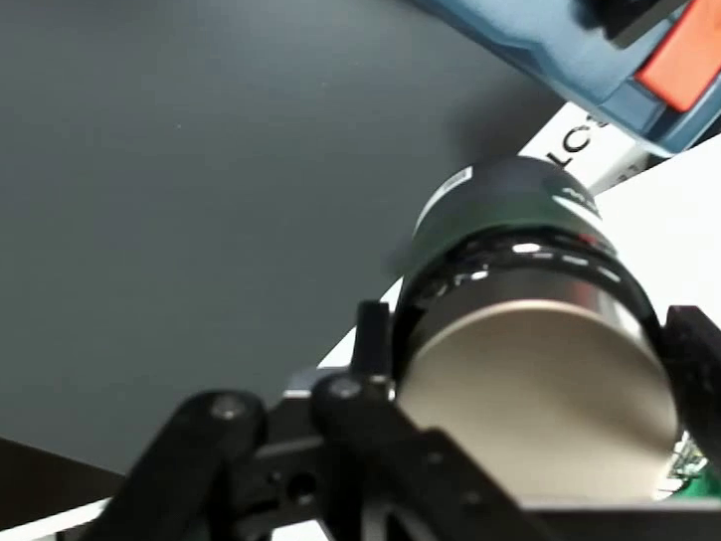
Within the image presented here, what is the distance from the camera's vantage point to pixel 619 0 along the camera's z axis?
0.27m

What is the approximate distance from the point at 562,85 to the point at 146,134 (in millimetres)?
332

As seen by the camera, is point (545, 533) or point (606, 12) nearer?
point (545, 533)

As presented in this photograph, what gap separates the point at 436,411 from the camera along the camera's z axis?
13.7 centimetres

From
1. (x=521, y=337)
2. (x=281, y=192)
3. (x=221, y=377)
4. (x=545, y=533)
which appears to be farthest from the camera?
(x=221, y=377)

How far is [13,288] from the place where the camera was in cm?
56.4

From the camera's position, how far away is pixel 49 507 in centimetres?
133.9

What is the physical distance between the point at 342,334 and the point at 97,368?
221mm

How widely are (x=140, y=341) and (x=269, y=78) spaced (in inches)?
9.91

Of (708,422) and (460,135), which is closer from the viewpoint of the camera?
(708,422)

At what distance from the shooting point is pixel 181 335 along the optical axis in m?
0.64

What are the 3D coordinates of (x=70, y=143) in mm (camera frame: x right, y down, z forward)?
(-201, -88, 518)

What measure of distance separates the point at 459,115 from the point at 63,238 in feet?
1.09

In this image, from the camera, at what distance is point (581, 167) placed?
655 millimetres

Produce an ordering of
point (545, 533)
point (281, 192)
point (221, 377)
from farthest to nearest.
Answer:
point (221, 377)
point (281, 192)
point (545, 533)

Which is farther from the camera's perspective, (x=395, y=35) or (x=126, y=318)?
(x=126, y=318)

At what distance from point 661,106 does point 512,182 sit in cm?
18.2

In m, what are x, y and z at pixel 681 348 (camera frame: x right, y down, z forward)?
(0.068, 0.017, 0.151)

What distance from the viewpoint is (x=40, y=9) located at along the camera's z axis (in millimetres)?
466

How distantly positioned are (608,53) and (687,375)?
18.4 centimetres

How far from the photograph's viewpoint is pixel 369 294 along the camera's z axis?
0.69m

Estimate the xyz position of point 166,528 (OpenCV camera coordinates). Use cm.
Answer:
(-2.3, 3.1, 9.0)

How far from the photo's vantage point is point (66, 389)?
633mm
